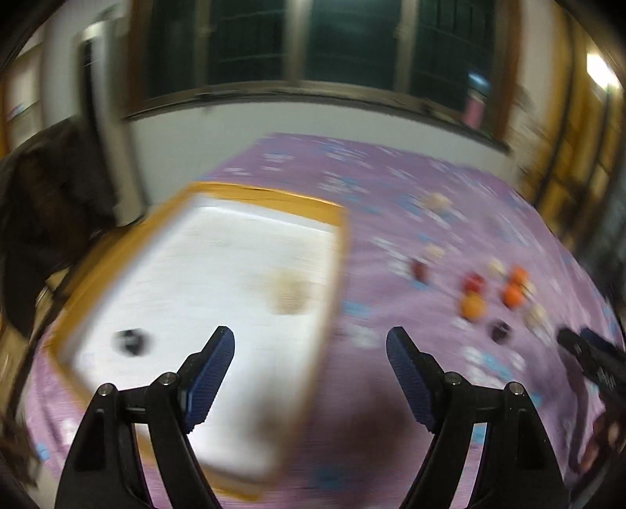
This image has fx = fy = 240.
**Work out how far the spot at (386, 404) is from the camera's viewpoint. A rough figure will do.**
161 mm

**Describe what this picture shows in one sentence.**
A blurry view past two black gripper fingers shows a purple patterned cloth with a yellow-rimmed white tray and several small round, fruit-like objects on it, in front of a window.

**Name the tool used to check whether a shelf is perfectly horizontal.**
A spirit level.

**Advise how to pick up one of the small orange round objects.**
Grip it gently around its sides.

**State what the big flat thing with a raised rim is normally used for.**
Holding or carrying items.

